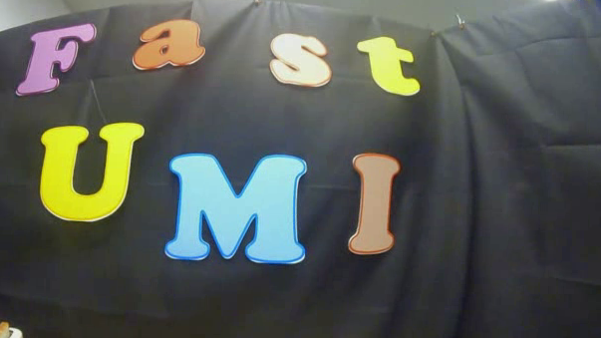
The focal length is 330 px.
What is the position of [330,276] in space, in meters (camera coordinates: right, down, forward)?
(0.081, 0.290, 0.750)

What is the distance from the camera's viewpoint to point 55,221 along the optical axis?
61.8cm

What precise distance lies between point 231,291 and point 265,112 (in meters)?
0.50

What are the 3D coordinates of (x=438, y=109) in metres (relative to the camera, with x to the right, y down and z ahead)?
(0.413, -0.217, 0.900)

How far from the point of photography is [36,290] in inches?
22.29

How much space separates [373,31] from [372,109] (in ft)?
1.04

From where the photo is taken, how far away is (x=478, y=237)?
2.780ft

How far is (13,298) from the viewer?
1.775 ft

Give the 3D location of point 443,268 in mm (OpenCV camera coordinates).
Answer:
(415, 285, 820)

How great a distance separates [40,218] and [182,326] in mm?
480

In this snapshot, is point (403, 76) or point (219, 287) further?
point (403, 76)

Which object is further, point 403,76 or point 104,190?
point 403,76

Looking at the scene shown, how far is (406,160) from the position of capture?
85.7cm

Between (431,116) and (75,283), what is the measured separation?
108.3cm

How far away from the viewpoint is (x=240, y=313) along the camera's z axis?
0.68 meters

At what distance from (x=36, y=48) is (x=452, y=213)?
1.31 m

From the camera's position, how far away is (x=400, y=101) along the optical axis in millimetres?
884

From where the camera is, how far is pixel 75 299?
59.1cm

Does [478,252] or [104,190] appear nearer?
[104,190]

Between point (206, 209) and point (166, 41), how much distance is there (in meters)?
0.53

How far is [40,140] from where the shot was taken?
2.121 ft
